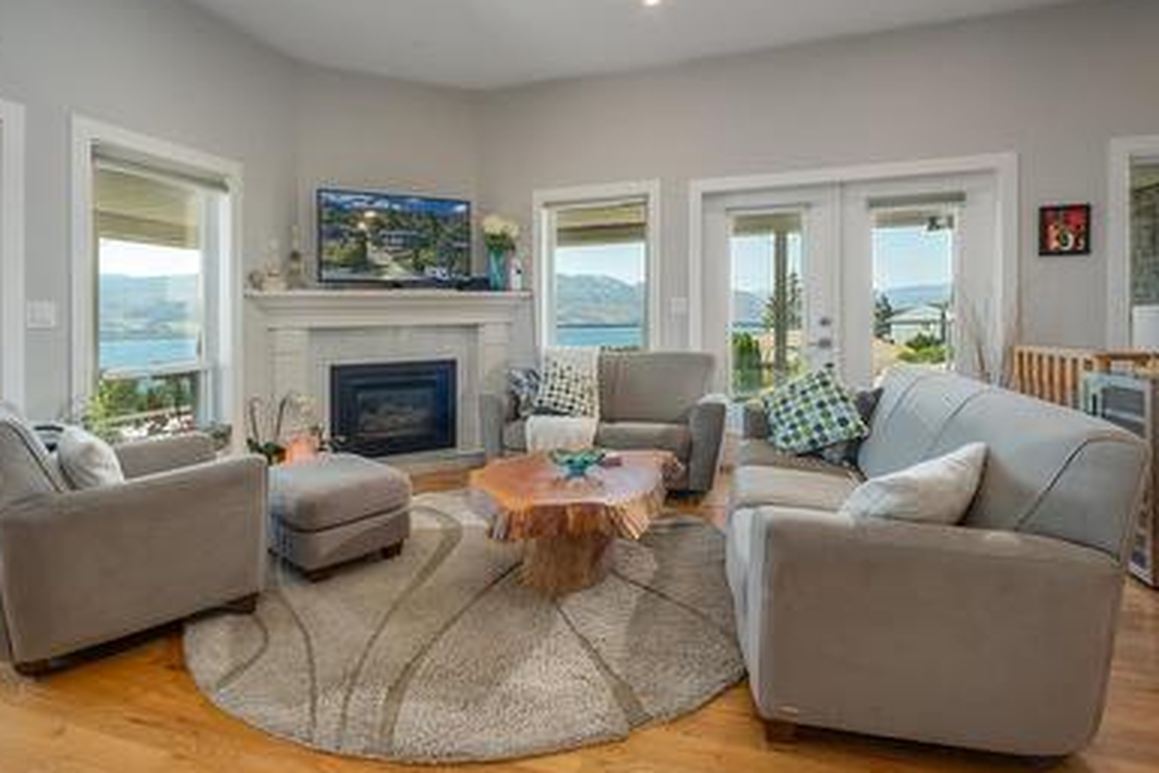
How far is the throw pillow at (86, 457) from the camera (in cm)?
196.8
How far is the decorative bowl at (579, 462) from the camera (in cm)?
266.6
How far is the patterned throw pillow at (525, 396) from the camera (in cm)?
412.9
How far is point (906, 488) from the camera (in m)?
1.580
